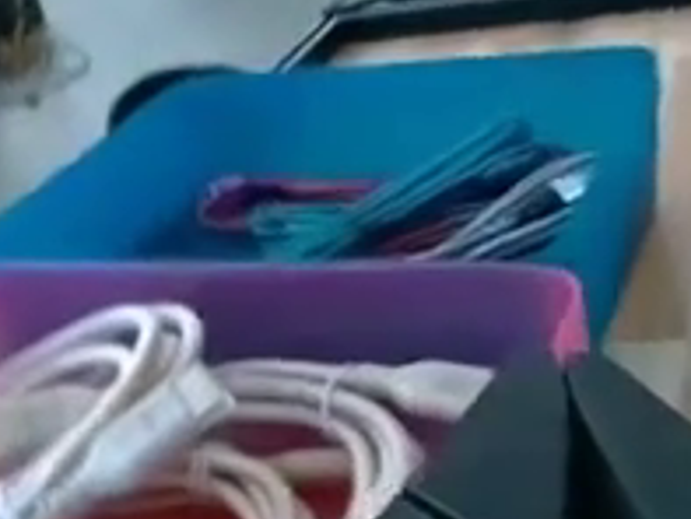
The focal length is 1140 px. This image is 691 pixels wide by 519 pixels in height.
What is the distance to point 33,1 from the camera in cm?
414.7

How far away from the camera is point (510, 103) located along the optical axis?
0.522 metres

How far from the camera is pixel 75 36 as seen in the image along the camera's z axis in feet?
13.804

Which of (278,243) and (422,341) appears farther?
(278,243)

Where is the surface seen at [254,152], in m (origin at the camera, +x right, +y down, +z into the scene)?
(-0.046, -0.056, 0.598)

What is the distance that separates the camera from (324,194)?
0.520m

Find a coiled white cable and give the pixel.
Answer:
(117, 450)

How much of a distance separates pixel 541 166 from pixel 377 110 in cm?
10.8

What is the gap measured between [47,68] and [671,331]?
3.921 meters

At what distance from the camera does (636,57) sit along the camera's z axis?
48.4cm

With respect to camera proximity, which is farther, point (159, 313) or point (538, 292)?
point (159, 313)

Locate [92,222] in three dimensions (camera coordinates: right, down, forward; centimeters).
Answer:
(-11.5, -1.7, 54.0)

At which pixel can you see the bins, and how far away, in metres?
(531,320), 0.342 metres

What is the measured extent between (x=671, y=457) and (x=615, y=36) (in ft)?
2.180

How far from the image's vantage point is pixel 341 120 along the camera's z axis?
1.864ft

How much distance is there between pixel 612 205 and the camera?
0.415 m

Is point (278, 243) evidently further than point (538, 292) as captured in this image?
Yes

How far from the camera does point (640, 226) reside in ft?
1.531

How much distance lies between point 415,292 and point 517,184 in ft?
0.453
